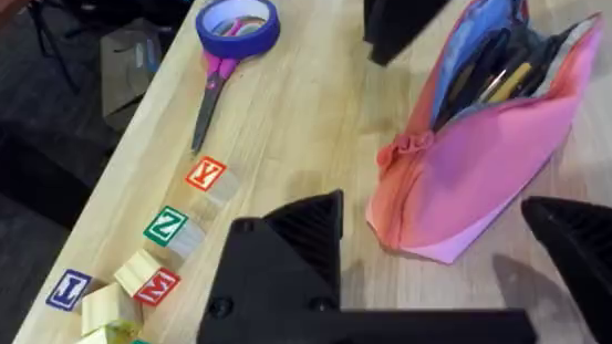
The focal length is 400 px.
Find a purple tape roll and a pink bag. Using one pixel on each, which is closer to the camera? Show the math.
Purple tape roll: at (241, 47), depth ≈ 45.9 cm
Pink bag: at (458, 169), depth ≈ 26.1 cm
Depths: 26.1 < 45.9
Answer: pink bag
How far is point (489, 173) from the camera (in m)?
0.270
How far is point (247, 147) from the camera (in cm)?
40.2
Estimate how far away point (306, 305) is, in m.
0.120
